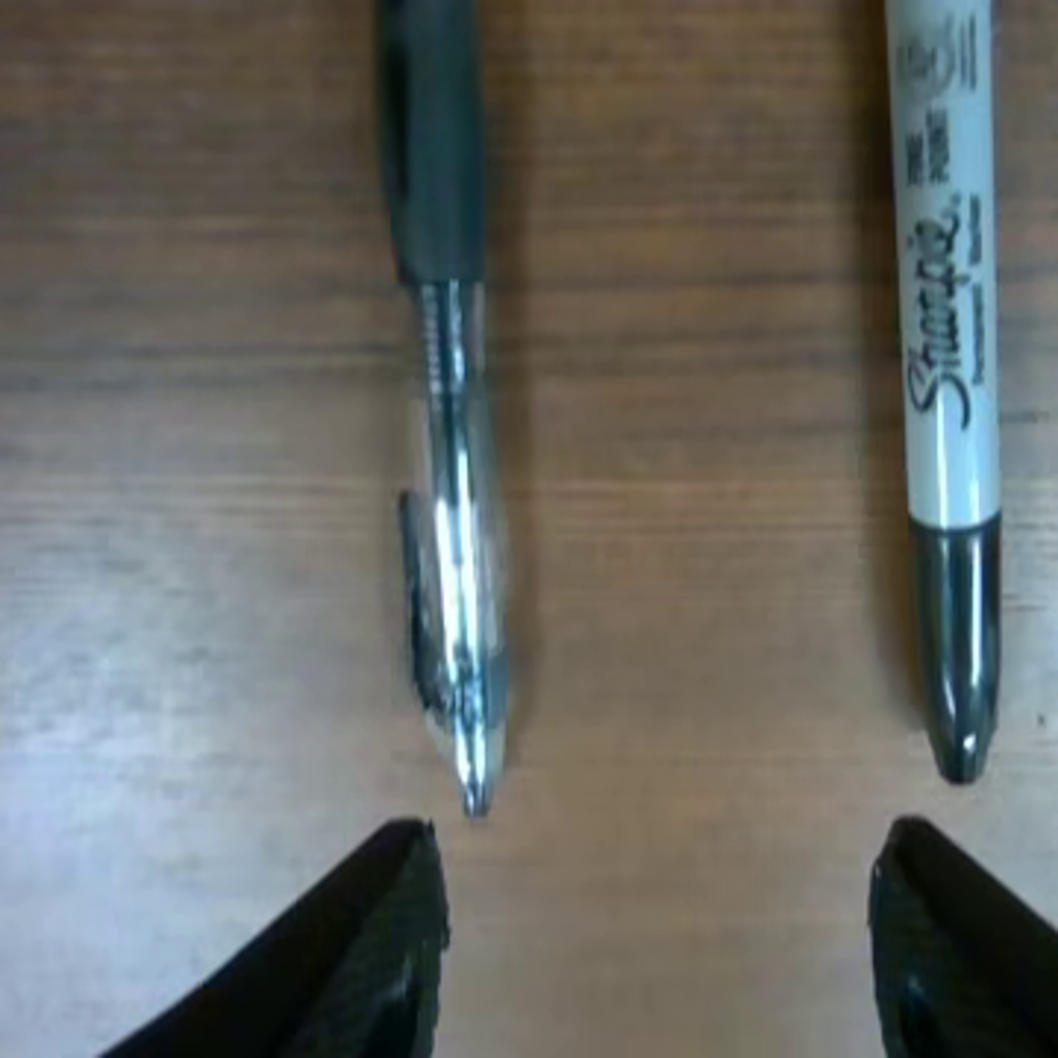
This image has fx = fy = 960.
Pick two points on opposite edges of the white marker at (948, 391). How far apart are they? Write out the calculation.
Physical size ≈ 1.1 cm
Endpoints: (905, 392), (996, 391)
Size in pixels = √((996 − 905)² + (392 − 391)²) = 91 px
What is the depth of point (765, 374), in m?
0.131
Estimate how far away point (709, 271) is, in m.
0.123
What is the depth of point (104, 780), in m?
0.160
